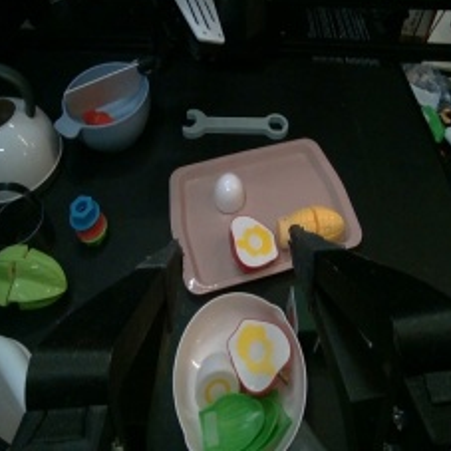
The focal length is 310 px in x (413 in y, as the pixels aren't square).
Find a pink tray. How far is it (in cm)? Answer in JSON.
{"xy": [201, 225], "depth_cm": 39.9}
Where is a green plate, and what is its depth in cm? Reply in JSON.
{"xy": [233, 422], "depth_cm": 24.3}
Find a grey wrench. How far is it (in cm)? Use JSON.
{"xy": [235, 126], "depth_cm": 48.5}
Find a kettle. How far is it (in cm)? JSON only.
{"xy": [6, 132], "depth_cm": 39.0}
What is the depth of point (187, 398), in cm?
27.8
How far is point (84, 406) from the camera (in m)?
0.06
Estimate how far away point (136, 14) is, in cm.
67.7
